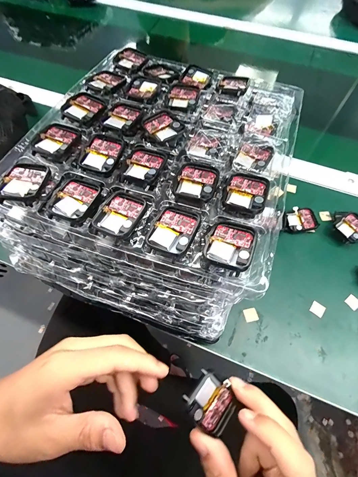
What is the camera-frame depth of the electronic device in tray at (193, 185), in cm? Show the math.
Edge pixels: (173, 185), (216, 185)
True size across the line of sight ~ 4.0 cm
Size in pixels = 216 - 173 = 43 px
Focal length ~ 240 px
Distance = focal length * true size / size in pixels = 240 * 4.0 / 43 = 22.3 cm
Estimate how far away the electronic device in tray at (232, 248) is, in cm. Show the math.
Edge pixels: (250, 228), (236, 276)
True size across the line of sight ~ 4.0 cm
Size in pixels = sqrt((250 - 236)**2 + (276 - 228)**2) = 50 px
Distance = focal length * true size / size in pixels = 240 * 4.0 / 50 = 19.2 cm
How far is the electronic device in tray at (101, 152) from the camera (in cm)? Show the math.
Edge pixels: (109, 136), (95, 173)
True size across the line of sight ~ 3.9 cm
Size in pixels = sqrt((109 - 95)**2 + (173 - 136)**2) = 40 px
Distance = focal length * true size / size in pixels = 240 * 3.9 / 40 = 23.4 cm
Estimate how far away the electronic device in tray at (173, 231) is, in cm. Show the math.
Edge pixels: (182, 210), (168, 253)
True size across the line of sight ~ 3.7 cm
Size in pixels = sqrt((182 - 168)**2 + (253 - 210)**2) = 45 px
Distance = focal length * true size / size in pixels = 240 * 3.7 / 45 = 19.7 cm
